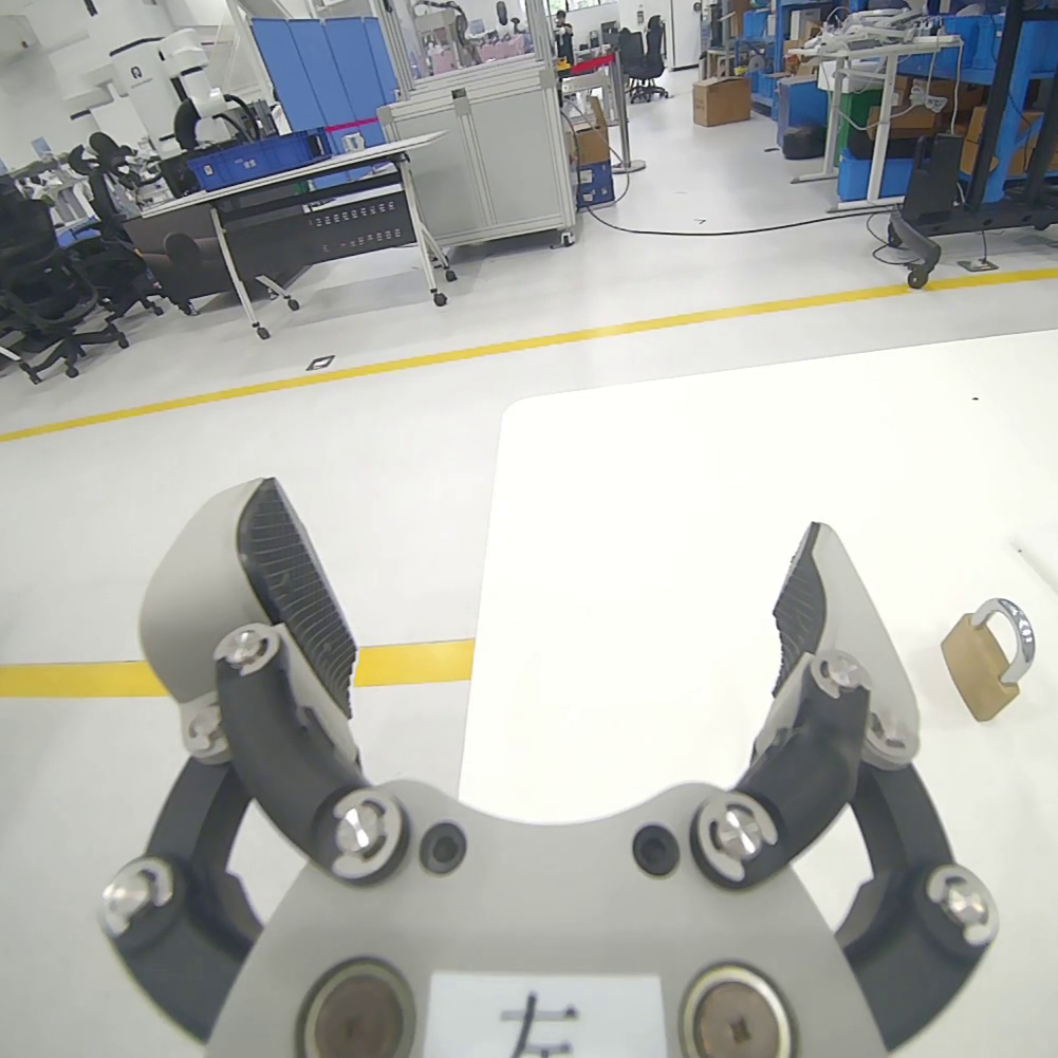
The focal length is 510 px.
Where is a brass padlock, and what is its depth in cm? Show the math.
Pixel: (985, 680)
Opposite edges: (966, 614), (1018, 693)
Apparent size = sqrt((1018 - 966)^2 + (693 - 614)^2) = 95 px
Real size ≈ 4.2 cm
Distance from the camera = focal length * real size / apparent size = 510 * 4.2 / 95 = 22.5 cm
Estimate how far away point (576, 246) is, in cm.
287.9
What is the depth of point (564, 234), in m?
2.99
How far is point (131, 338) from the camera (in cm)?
324.9
